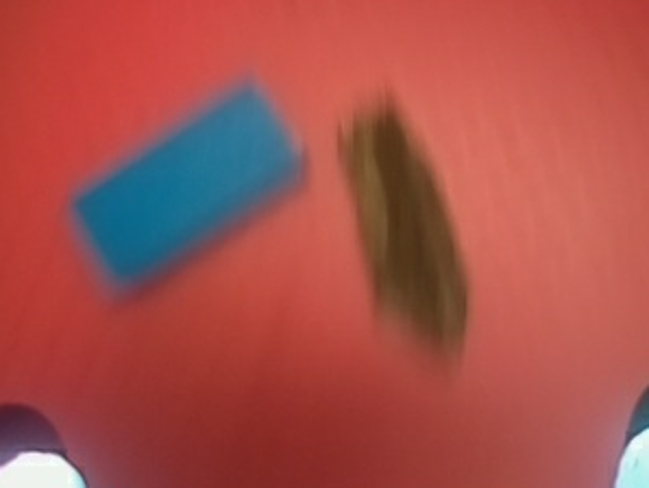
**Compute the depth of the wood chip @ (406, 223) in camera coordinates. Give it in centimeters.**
19.6 cm.

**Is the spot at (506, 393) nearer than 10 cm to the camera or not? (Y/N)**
N.

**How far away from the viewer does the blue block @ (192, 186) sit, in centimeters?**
19.2 cm.

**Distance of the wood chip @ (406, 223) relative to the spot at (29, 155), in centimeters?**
10.7 cm.

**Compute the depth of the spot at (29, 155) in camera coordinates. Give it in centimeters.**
20.1 cm.

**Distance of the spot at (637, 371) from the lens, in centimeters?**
19.3 cm.

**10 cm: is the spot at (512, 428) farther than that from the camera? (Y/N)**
Y.

